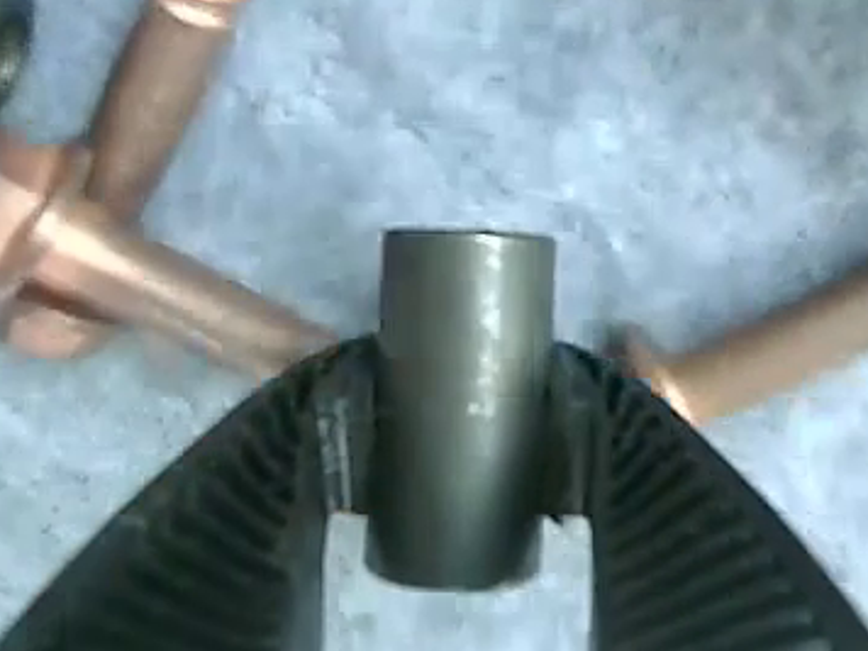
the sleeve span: 3.7 cm
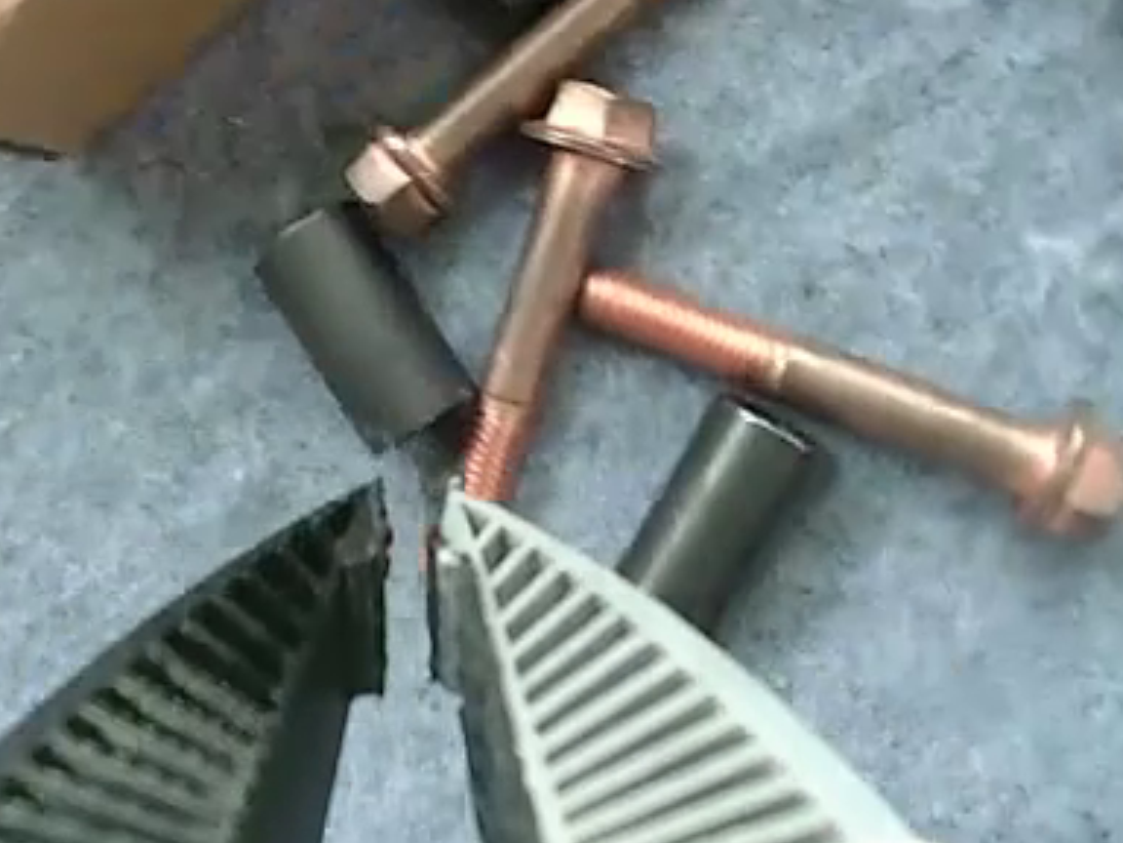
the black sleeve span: 3.5 cm
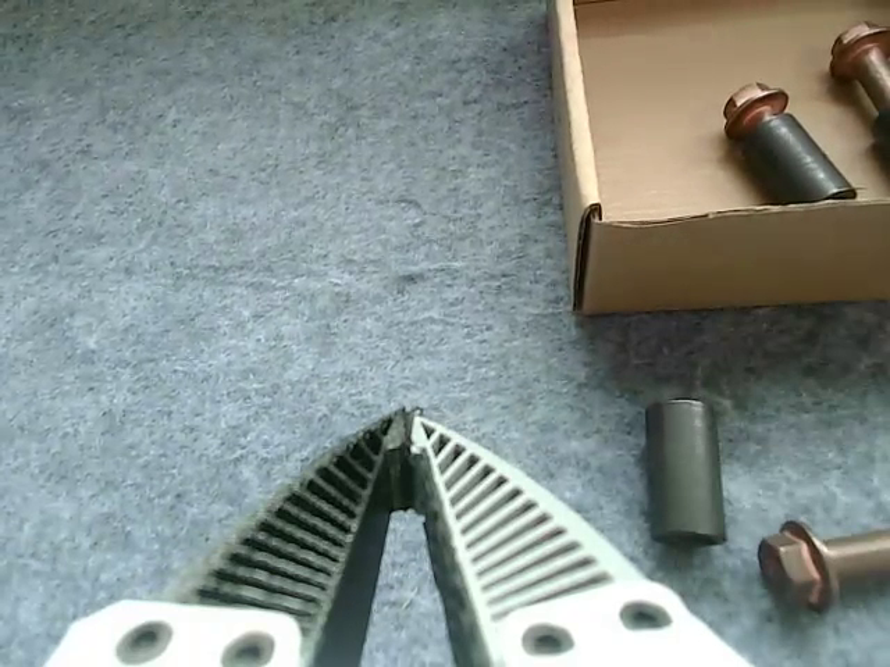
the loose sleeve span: 3.5 cm
